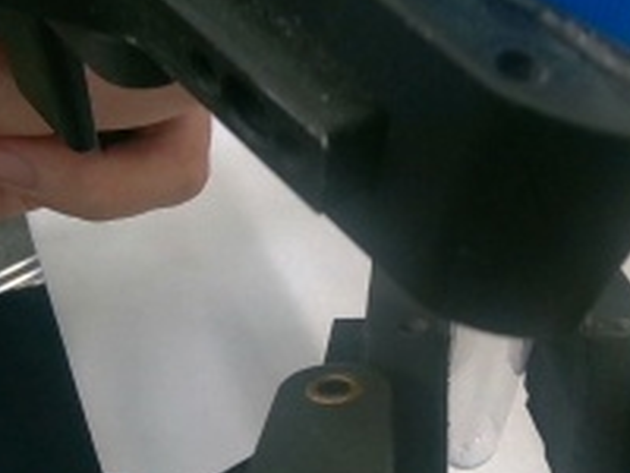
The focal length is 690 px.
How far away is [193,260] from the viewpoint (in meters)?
0.26

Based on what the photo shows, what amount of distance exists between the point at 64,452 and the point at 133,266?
69 mm

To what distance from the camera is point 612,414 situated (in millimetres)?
85

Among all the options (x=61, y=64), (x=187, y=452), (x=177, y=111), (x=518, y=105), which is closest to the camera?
(x=518, y=105)

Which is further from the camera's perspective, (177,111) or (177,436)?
(177,436)

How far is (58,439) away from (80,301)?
0.164ft

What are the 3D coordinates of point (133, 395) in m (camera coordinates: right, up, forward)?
(-0.055, -0.050, 0.223)

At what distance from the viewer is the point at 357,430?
0.249 ft

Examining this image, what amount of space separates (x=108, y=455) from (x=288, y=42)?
191 millimetres

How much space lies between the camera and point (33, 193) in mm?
128

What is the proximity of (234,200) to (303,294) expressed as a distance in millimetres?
61

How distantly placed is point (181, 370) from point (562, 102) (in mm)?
203

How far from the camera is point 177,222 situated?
276 mm

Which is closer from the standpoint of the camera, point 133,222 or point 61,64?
point 61,64

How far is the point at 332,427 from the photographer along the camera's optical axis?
0.253ft

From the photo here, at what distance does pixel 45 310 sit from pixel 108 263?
0.06 metres

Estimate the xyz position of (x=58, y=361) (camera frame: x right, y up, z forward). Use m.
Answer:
(-0.099, -0.049, 0.286)

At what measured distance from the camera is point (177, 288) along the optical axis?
251 mm

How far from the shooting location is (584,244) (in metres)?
0.04

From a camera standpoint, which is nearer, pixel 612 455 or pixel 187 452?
pixel 612 455

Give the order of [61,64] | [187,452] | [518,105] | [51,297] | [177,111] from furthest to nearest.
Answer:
[51,297]
[187,452]
[177,111]
[61,64]
[518,105]

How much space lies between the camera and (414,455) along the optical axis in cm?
8.7

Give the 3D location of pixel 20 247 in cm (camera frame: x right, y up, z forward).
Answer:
(-49.8, -2.3, 128.3)
